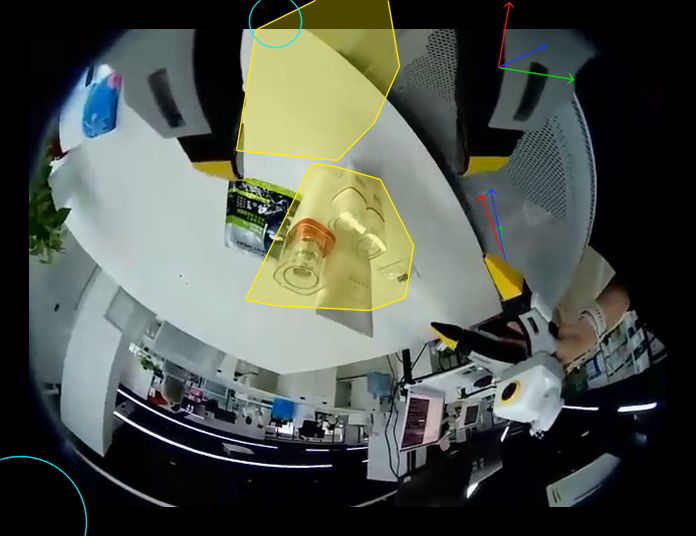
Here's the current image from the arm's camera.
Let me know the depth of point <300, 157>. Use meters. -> 0.241
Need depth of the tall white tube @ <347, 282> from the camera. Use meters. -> 0.178
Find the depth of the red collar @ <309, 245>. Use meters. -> 0.167
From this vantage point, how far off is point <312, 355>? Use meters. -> 0.765
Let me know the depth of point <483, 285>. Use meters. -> 0.414
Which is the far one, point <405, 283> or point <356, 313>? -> point <405, 283>
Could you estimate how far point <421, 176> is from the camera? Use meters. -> 0.251
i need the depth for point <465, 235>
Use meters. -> 0.317
